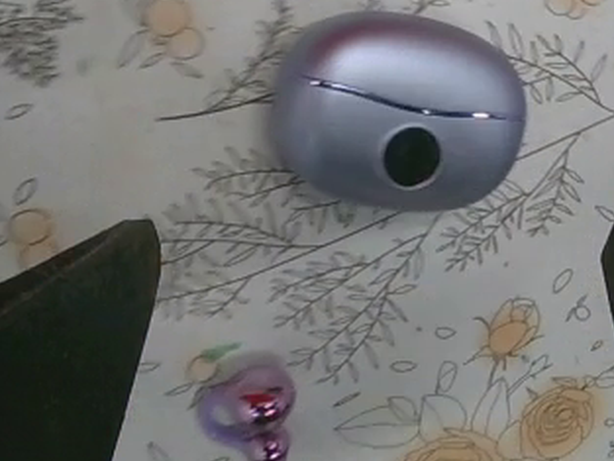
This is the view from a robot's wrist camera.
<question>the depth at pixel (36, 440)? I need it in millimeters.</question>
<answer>I'd say 108 mm.</answer>
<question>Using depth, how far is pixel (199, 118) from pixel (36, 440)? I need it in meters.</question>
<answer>My estimate is 0.102 m.</answer>
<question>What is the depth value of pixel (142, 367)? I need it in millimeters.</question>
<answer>The depth is 212 mm.</answer>
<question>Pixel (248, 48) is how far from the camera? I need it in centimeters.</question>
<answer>Approximately 19.1 cm.</answer>
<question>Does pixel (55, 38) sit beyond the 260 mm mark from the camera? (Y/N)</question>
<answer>N</answer>
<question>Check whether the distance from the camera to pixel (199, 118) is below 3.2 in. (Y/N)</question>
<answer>N</answer>
